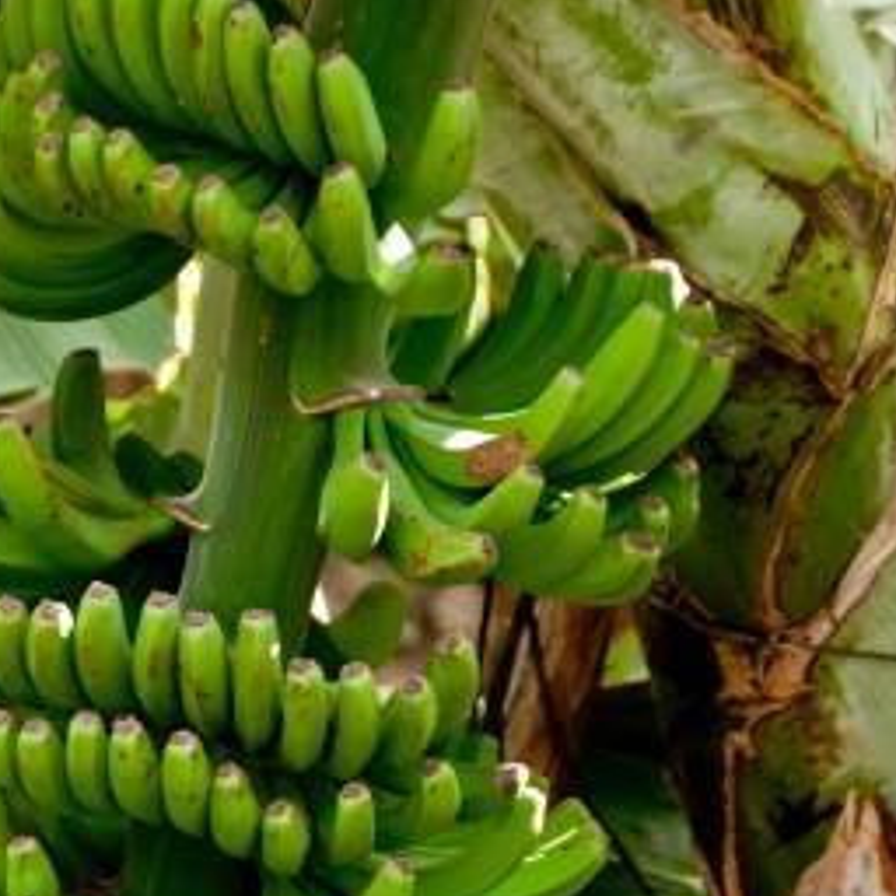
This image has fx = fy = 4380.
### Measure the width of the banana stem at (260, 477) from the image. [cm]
Best guess: 6.0 centimetres.

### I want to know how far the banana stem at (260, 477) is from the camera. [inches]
Approximately 92.4 inches.

